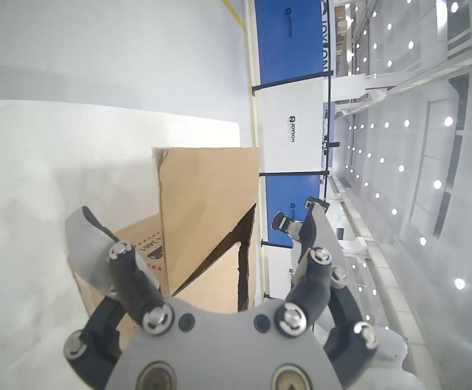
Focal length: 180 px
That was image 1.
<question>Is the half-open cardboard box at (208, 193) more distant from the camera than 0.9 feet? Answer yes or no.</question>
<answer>no</answer>
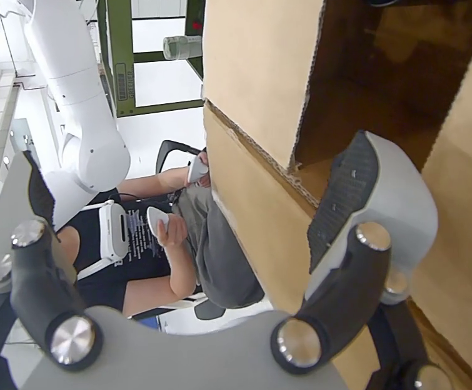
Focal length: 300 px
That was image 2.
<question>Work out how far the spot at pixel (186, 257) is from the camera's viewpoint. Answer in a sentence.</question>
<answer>From where the picture was taken, the spot at pixel (186, 257) is about 2.9 feet away.</answer>
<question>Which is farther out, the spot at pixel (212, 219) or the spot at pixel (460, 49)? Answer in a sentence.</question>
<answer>When the spot at pixel (212, 219) and the spot at pixel (460, 49) are compared by camera distance, the farther is the spot at pixel (212, 219).</answer>
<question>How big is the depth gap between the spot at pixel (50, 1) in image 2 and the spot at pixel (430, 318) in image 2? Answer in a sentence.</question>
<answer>With the spot at pixel (430, 318) in image 2 set to zero depth, the spot at pixel (50, 1) in image 2 sits at 0.7 feet.</answer>
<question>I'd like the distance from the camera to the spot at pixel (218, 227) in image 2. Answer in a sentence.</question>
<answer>The camera's distance to the spot at pixel (218, 227) in image 2 comes out to 2.1 feet.</answer>
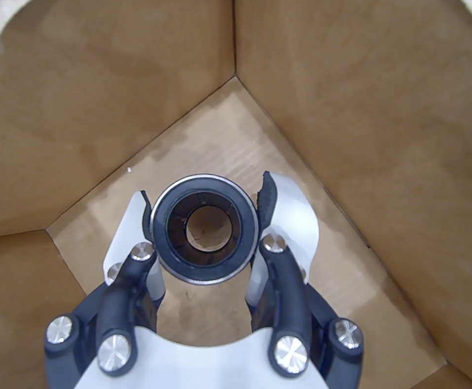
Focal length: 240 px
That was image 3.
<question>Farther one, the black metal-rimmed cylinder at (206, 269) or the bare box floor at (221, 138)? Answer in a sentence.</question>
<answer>Comparing how far the black metal-rimmed cylinder at (206, 269) and the bare box floor at (221, 138) are from the camera, the farther is the bare box floor.</answer>
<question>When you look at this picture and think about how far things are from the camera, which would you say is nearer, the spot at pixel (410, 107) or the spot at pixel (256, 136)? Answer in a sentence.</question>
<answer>Of the spot at pixel (410, 107) and the spot at pixel (256, 136), nearest the camera position is the spot at pixel (410, 107).</answer>
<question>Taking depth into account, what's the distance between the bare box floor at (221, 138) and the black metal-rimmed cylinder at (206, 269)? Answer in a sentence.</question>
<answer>The vector from the bare box floor at (221, 138) to the black metal-rimmed cylinder at (206, 269) has a length of 0.4 feet.</answer>
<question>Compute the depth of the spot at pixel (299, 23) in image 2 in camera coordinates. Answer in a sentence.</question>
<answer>Relative to the camera, the spot at pixel (299, 23) in image 2 sits at a depth of 0.4 feet.</answer>
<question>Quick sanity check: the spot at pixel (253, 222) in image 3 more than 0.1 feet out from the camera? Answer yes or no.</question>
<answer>yes</answer>
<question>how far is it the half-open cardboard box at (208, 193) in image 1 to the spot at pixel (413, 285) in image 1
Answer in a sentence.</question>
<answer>The distance from the half-open cardboard box at (208, 193) in image 1 to the spot at pixel (413, 285) in image 1 is 20.9 feet.</answer>
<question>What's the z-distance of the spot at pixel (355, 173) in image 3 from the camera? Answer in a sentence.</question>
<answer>The depth of the spot at pixel (355, 173) in image 3 is 0.4 feet.</answer>
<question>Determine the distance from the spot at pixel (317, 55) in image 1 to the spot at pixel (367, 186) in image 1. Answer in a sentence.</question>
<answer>The Euclidean distance from the spot at pixel (317, 55) in image 1 to the spot at pixel (367, 186) in image 1 measures 18.1 feet.</answer>
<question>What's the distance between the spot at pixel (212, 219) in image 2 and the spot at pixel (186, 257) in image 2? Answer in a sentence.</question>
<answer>The spot at pixel (212, 219) in image 2 and the spot at pixel (186, 257) in image 2 sit about 0.9 feet from each other.</answer>
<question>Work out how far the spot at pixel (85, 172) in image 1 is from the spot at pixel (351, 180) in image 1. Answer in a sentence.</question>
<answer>Going straight from the spot at pixel (85, 172) in image 1 to the spot at pixel (351, 180) in image 1 covers 25.6 feet.</answer>
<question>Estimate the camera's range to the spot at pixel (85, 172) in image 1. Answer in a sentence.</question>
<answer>Judging by eye, the spot at pixel (85, 172) in image 1 is 0.7 feet from the camera.</answer>
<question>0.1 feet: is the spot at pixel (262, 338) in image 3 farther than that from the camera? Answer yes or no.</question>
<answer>yes</answer>
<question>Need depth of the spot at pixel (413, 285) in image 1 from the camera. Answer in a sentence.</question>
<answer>The spot at pixel (413, 285) in image 1 is at a depth of 13.0 feet.</answer>
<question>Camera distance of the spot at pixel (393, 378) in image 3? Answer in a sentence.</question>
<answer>Relative to the camera, the spot at pixel (393, 378) in image 3 sits at a depth of 0.6 feet.</answer>
